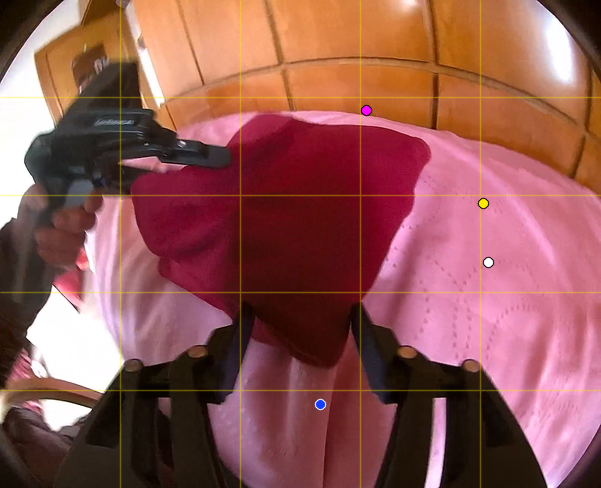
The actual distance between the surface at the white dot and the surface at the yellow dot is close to 10 centimetres.
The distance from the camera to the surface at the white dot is 15 centimetres.
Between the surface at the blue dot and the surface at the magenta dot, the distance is 57 centimetres.
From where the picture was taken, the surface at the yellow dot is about 20 centimetres away.
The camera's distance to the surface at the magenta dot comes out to 46 centimetres.
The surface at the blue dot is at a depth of 11 centimetres.
